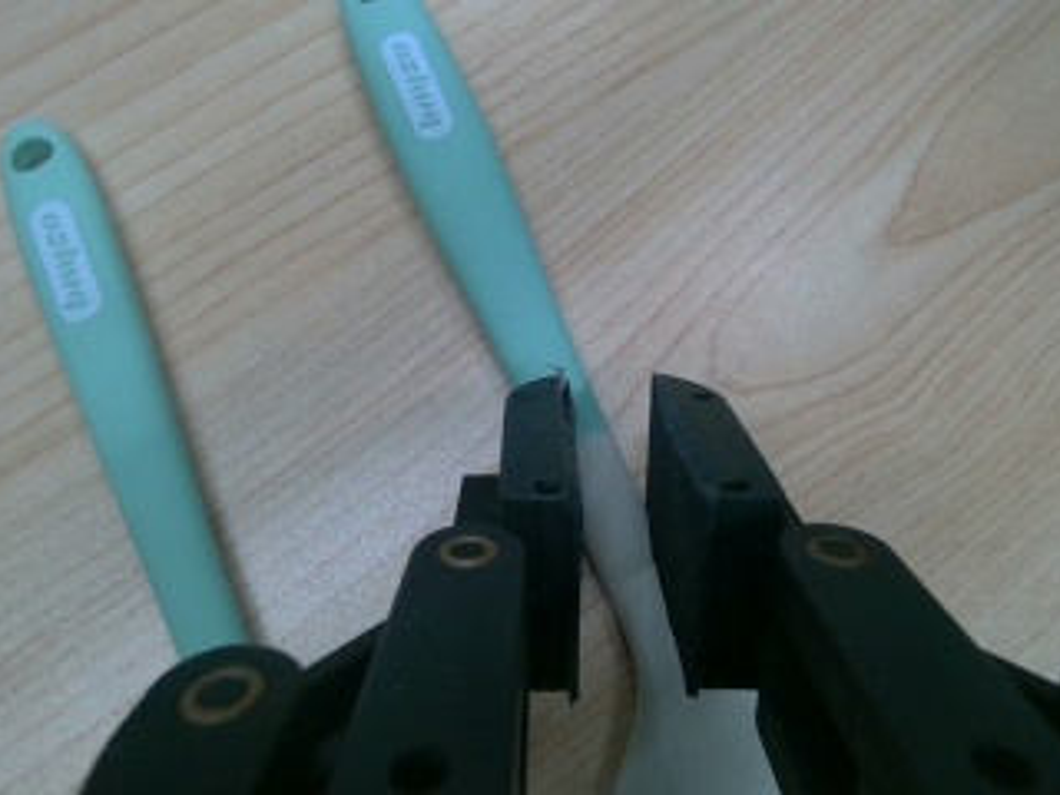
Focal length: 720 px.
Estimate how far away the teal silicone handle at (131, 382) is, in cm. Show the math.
Real size ≈ 1.4 cm
Opposite edges: (79, 402), (163, 371)
Apparent size = √((163 - 79)² + (402 - 371)²) = 90 px
Distance from the camera = focal length · real size / apparent size = 720 · 1.4 / 90 = 11.2 cm
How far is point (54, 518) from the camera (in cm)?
11.5
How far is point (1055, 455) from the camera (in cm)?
11.7
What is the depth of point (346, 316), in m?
0.12
